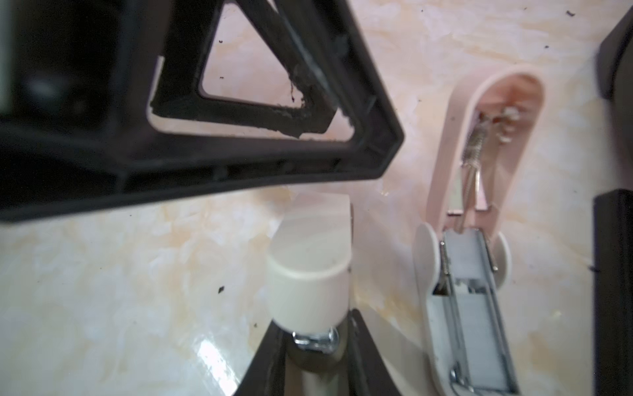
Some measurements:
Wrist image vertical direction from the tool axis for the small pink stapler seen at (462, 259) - up
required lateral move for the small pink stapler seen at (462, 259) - right
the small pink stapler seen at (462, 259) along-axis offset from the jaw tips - 0.2 in
